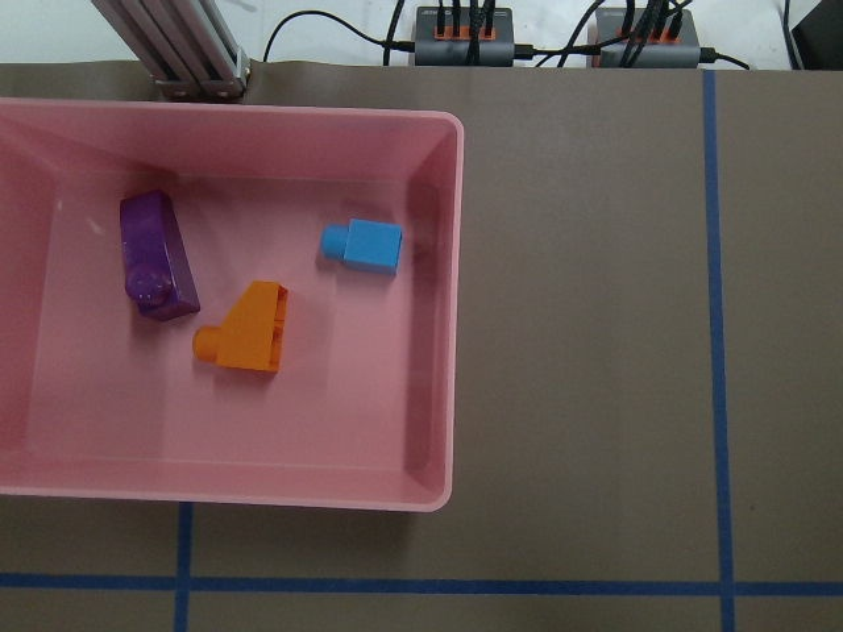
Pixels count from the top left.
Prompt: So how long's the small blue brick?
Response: close to 5.8 centimeters

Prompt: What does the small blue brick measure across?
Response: Around 3.5 centimeters across.

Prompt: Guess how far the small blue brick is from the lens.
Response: 43.8 centimeters from the camera.

